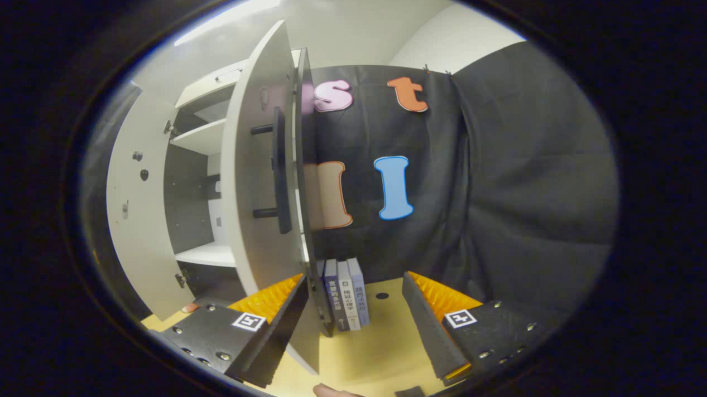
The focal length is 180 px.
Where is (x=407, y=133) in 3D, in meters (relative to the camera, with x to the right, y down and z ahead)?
(0.254, -0.353, 0.776)

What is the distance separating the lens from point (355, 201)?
76.5cm

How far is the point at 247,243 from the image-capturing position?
131mm

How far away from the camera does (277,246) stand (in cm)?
20.9

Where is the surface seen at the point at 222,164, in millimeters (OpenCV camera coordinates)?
(-113, -34, 122)

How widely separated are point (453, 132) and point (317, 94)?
0.715 metres

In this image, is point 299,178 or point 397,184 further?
point 397,184

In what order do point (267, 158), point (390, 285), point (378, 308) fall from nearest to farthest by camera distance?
point (267, 158) → point (378, 308) → point (390, 285)

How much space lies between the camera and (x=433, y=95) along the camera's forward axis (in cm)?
76.8

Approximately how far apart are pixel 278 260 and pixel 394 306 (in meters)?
0.603

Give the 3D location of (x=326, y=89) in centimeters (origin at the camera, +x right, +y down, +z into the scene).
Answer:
(-13.5, -62.5, 74.1)

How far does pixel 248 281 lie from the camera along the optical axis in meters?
0.123

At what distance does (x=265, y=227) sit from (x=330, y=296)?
36.5cm

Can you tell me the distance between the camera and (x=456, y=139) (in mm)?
759

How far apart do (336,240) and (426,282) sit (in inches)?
26.49

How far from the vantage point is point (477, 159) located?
0.718m

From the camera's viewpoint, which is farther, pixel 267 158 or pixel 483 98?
pixel 483 98

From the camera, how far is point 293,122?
37.4 centimetres

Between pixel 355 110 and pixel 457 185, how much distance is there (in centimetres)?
65.6

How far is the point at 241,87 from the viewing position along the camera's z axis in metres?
0.122

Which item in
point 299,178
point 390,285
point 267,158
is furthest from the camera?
point 390,285

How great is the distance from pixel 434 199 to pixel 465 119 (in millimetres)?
551
